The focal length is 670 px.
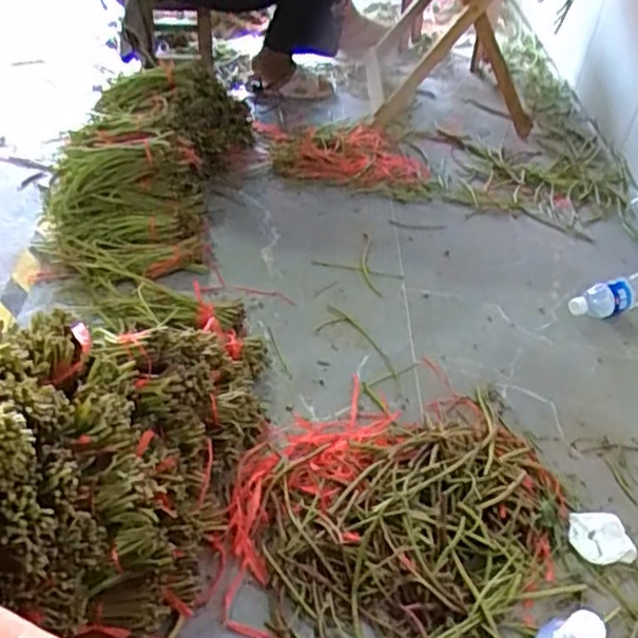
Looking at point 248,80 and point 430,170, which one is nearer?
point 430,170

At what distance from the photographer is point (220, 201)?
1.48 metres

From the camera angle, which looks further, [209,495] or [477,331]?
[477,331]

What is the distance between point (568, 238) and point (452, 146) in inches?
18.85

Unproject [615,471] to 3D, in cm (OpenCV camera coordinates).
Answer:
(45.2, 23.3, 100.8)

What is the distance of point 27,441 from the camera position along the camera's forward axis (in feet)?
2.21

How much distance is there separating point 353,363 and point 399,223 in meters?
0.46

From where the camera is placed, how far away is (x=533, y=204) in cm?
163.2

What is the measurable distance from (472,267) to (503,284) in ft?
0.24

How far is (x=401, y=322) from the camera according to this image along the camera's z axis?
4.081 ft

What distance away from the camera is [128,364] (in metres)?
0.87

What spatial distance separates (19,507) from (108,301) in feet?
1.99

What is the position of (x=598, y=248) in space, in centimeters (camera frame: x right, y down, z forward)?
(63.8, -16.1, 152.2)

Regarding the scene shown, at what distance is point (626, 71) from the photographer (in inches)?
75.97

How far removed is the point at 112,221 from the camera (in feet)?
4.31

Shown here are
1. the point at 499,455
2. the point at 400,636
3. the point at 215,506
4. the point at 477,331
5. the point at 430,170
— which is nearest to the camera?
the point at 400,636

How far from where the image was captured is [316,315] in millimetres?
1220

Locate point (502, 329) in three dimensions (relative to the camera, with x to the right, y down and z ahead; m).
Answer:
(0.345, 0.020, 1.252)

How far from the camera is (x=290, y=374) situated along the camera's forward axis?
1.11 meters

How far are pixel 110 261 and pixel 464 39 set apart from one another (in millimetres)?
1712

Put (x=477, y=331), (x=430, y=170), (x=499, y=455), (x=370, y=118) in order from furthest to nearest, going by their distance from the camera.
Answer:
(x=370, y=118) → (x=430, y=170) → (x=477, y=331) → (x=499, y=455)

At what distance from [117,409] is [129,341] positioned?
12.5 centimetres
